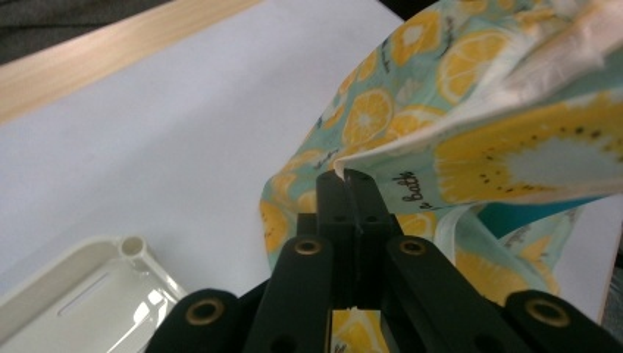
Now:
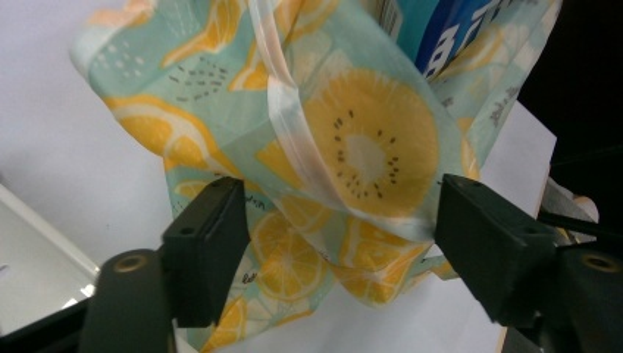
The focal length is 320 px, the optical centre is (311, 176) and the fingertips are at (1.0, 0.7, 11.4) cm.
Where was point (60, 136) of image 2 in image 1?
[191, 222]
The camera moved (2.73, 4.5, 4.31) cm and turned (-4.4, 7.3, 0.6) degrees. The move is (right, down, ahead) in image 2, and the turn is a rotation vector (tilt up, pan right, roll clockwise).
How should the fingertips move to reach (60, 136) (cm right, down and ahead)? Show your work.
Same point in image 1: (191, 222)
Lens distortion: small
Corrected for the turn = (191, 222) rotated by (4.4, -7.3, -0.6) degrees = (144, 201)
Shift in x = 144 - 60 = 84 px
Pixels from centre = 144 - 311 = -167 px
Depth = (focal length · move right - pixels from centre · move ahead) / shift = (320 · 2.73 - (-167) · 4.31) / 84 = (873.6 - (-719.77)) / 84 = 1593.37 / 84 = 19.0 cm
Right of the camera ≈ -15.1 cm
Down from the camera ≈ -2.4 cm
Offset = (right, down, depth) - fingertips = (-15.1, -2.4, 19.0) - (1.0, 0.7, 11.4) = (-16.1, -3.1, 7.6) cm
Between the fingers? no
